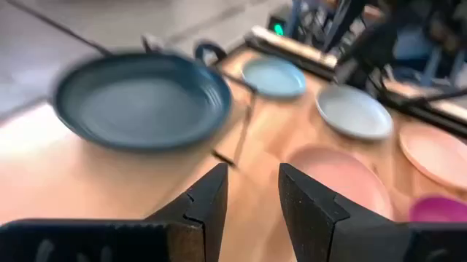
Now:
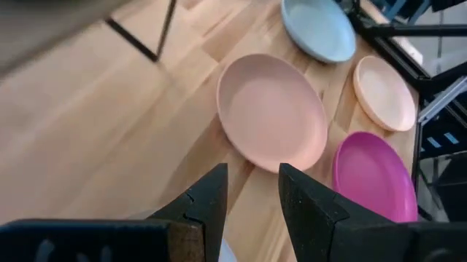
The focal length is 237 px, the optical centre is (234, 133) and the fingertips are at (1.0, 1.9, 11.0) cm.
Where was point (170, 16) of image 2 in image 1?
[244, 135]
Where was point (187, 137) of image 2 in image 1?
[266, 222]
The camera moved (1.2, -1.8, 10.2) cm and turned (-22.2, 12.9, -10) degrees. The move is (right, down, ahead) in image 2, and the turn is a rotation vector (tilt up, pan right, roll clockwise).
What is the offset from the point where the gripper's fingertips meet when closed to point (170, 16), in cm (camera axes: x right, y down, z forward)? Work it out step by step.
Same point in image 1: (244, 135)
Lens distortion: small
Corrected for the turn = (244, 135) rotated by (22.2, -12.9, 10) degrees = (197, 35)
Disparity in x = 197 − 170 = 27 px
Pixels from centre = 197 − 234 = -37 px
Depth = (focal length × move right − pixels from centre × move ahead) / disparity = (237 × 1.2 − (-37) × 10.2) / 27 = (284.4 − (-377.4)) / 27 = 661.8 / 27 = 24.5 cm
Right of the camera = (x − centre x) × depth / focal length = (170 − 234) × 24.5 / 237 = -6.6 cm
Down from the camera = (y − centre y) × depth / focal length = (16 − 133) × 24.5 / 237 = -12.1 cm
Offset = (right, down, depth) − fingertips = (-6.6, -12.1, 24.5) − (1.0, 1.9, 11.0) = (-7.6, -14.0, 13.5) cm
Between the fingers? no
